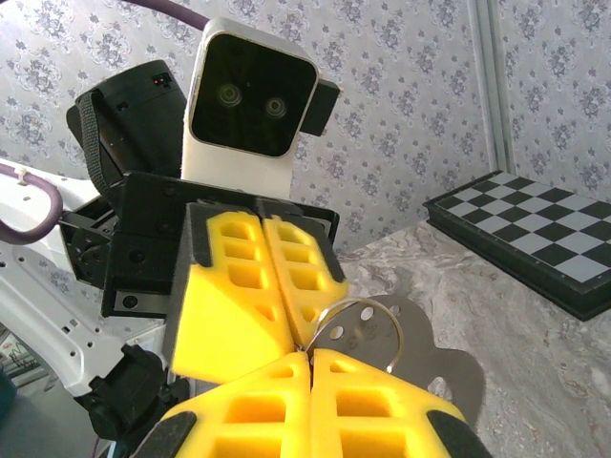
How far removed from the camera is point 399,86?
72.3 cm

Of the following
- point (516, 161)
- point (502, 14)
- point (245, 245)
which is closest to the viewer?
point (245, 245)

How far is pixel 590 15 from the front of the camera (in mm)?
538

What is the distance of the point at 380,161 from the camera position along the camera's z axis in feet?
2.52

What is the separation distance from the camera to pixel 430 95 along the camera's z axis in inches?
29.33

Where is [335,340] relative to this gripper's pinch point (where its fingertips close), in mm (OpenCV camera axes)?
(7, -6, 7)

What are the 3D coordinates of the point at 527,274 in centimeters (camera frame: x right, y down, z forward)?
(30.5, 6.2, 51.1)

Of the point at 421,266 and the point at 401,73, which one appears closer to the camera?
the point at 421,266

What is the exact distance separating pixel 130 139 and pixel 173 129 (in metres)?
0.02

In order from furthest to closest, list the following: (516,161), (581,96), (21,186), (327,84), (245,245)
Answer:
(516,161), (581,96), (21,186), (327,84), (245,245)

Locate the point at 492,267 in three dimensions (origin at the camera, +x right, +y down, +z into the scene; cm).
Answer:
(28.9, 6.0, 57.8)

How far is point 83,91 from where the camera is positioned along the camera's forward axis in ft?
1.98

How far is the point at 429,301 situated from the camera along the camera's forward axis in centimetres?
56.3

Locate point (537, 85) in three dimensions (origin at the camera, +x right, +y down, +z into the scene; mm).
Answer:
(419, -262, 672)

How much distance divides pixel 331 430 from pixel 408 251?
66.3 centimetres

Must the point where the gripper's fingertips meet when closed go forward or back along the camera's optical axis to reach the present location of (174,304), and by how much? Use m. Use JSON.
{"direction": "forward", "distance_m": 0.029}

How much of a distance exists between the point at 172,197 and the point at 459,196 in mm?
678

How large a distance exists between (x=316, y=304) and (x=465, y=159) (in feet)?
2.64

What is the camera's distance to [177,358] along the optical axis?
10.7cm

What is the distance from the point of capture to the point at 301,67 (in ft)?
0.46

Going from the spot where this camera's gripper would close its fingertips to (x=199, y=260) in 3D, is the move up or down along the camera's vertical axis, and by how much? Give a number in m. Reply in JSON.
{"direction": "up", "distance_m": 0.027}

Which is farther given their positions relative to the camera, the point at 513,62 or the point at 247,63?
the point at 513,62

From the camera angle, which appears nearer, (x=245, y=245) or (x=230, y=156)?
(x=245, y=245)

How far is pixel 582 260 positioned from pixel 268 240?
50.3 cm

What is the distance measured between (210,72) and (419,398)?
0.404 feet

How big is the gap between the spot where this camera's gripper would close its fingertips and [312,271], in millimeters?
37

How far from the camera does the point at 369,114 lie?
0.73m
